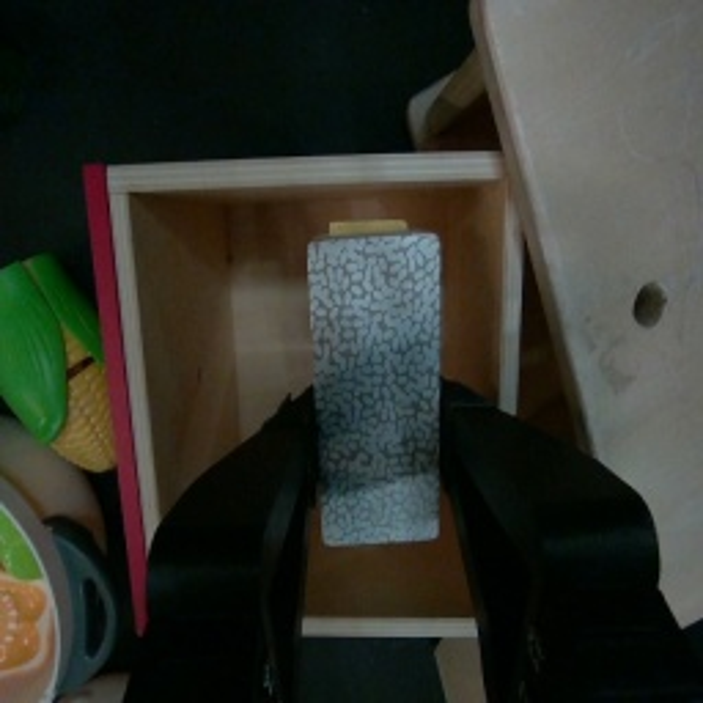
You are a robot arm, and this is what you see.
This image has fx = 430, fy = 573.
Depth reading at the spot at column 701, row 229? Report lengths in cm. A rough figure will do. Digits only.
12
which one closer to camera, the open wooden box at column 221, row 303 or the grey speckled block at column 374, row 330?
grey speckled block
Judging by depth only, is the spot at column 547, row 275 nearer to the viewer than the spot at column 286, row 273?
Yes.
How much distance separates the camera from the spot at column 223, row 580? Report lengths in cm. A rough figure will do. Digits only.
7
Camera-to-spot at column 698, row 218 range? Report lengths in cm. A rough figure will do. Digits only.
12
